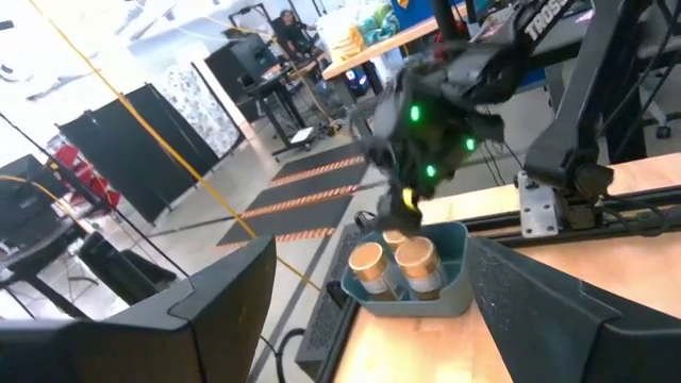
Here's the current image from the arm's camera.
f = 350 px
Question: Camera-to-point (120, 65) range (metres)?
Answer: 4.52 m.

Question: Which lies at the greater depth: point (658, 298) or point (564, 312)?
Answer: Point (658, 298).

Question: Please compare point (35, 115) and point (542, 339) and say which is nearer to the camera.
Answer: Point (542, 339).

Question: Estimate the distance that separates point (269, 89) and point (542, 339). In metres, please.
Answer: 4.14 m.

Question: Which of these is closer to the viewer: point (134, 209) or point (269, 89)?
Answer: Point (269, 89).

